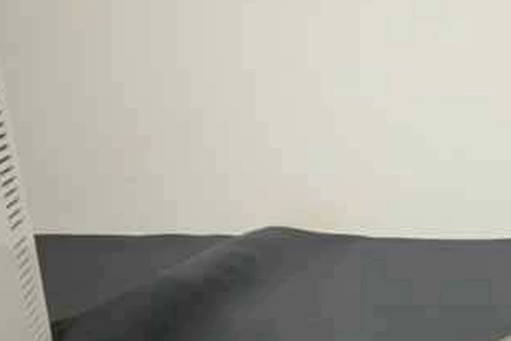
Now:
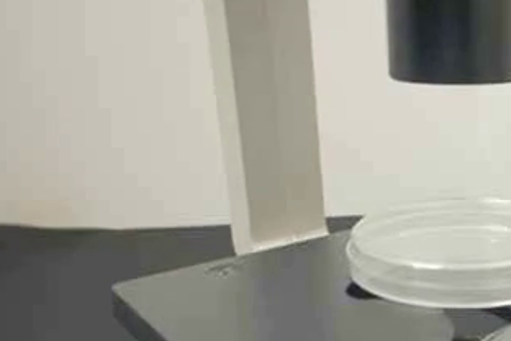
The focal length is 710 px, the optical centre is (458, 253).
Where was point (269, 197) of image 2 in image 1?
out of view
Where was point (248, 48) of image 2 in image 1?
out of view
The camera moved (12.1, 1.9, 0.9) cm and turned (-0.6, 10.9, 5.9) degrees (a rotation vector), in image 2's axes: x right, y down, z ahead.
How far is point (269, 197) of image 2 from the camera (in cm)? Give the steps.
Match in image 1: out of view, so can't triangulate
Estimated depth ~ 32.3 cm
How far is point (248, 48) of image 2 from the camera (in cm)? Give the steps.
Match in image 1: out of view, so can't triangulate
Estimated depth ~ 30.1 cm
